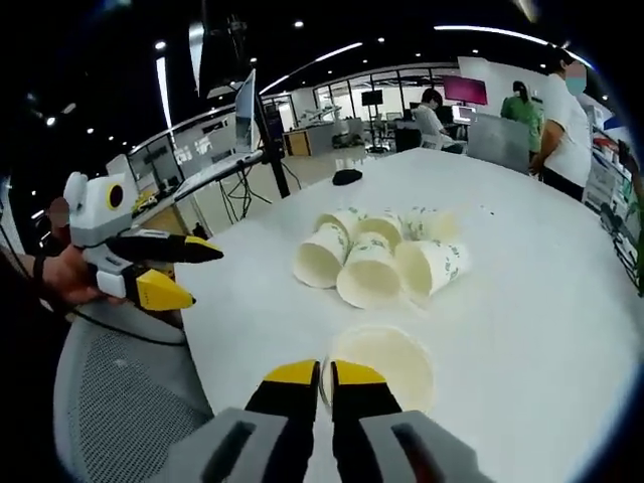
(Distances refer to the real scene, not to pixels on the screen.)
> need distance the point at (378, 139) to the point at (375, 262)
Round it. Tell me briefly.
Roughly 466 cm in a straight line.
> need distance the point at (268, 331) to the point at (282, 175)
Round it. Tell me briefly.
Roughly 59 cm in a straight line.
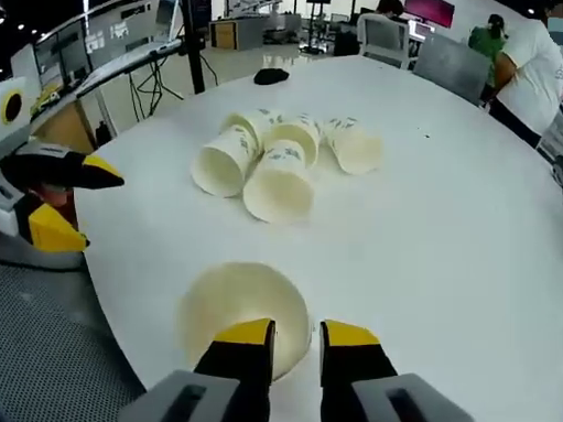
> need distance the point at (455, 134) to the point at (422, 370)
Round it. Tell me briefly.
Roughly 52 cm in a straight line.
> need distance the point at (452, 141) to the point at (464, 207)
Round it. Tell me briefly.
Roughly 22 cm in a straight line.
